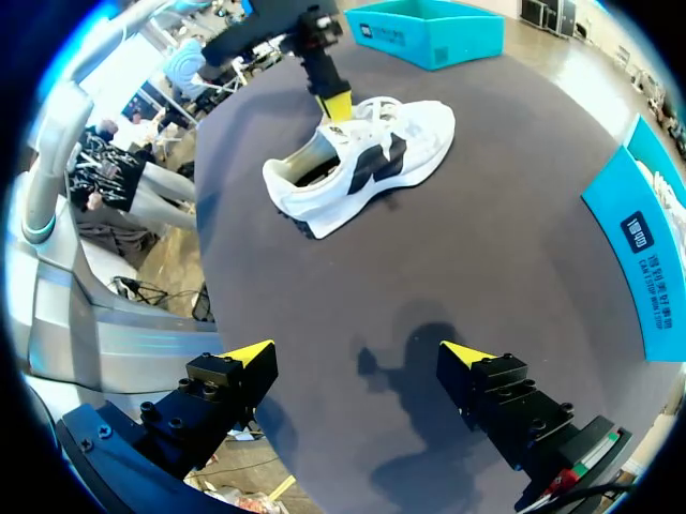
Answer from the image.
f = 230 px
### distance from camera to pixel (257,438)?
69.8 centimetres.

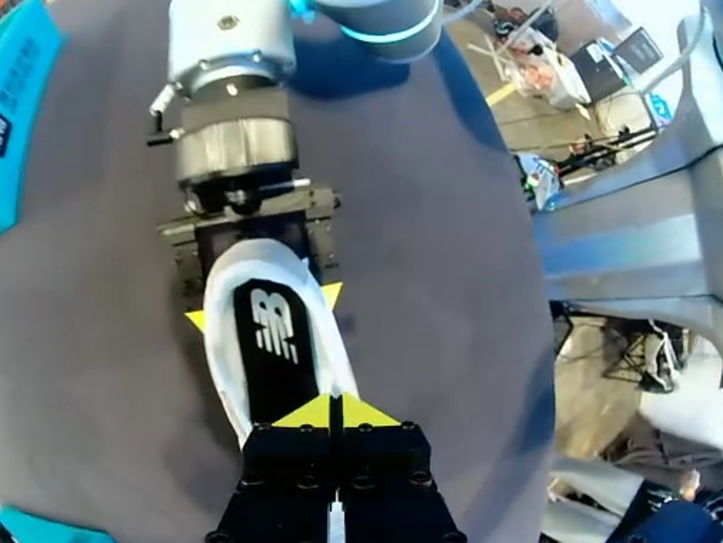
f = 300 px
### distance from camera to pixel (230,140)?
12.4 centimetres.

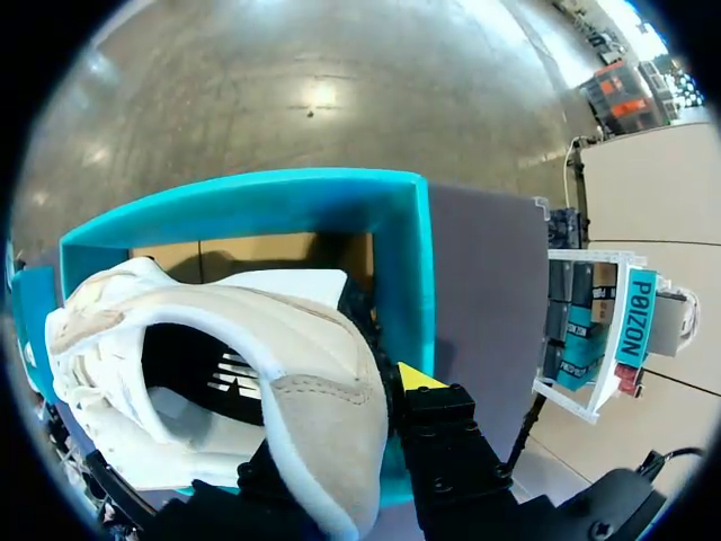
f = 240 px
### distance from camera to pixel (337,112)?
97.2 centimetres.

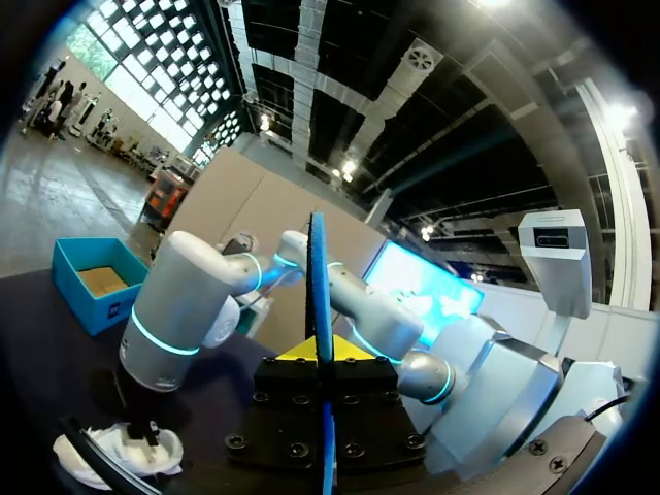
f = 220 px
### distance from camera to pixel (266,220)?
231.3 centimetres.

